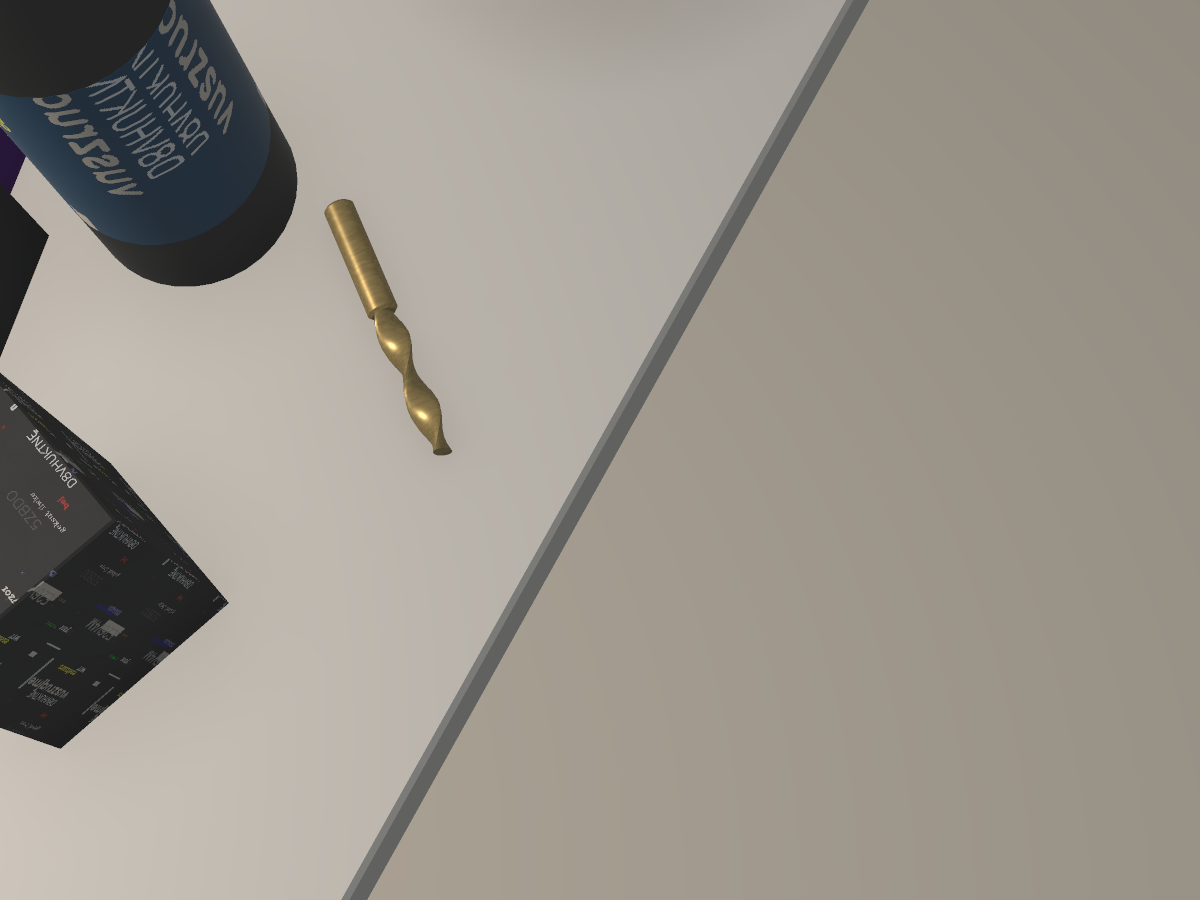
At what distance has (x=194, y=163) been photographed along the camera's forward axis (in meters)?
0.602

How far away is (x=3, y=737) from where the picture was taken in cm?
64.0

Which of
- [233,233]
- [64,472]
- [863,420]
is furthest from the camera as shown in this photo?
[863,420]

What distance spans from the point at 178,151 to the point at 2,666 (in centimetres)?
16.6

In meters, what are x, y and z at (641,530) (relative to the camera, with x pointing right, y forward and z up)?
(0.029, 1.329, -0.056)

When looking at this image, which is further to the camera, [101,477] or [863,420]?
[863,420]

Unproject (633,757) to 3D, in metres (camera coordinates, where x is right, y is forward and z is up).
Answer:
(0.023, 1.286, -0.208)

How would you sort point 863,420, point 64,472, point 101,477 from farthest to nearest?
point 863,420 > point 101,477 > point 64,472

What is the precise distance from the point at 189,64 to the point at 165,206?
6.4cm

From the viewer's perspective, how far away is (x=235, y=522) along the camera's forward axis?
65.5cm

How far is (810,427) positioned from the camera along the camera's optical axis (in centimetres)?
133.9

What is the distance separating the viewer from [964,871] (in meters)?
1.248

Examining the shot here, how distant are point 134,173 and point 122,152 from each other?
1.5 cm

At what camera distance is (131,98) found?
1.812 ft

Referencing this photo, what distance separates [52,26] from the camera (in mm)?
505

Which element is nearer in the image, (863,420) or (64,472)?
(64,472)

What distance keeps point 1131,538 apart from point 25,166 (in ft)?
2.783

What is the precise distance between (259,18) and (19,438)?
23.3 cm

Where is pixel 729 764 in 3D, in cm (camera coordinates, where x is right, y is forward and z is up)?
(8.7, 127.9, -21.2)

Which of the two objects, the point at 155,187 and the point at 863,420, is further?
the point at 863,420

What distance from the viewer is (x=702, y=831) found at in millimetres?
1268

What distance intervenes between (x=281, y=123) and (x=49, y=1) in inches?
7.84

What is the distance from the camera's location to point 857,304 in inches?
53.61
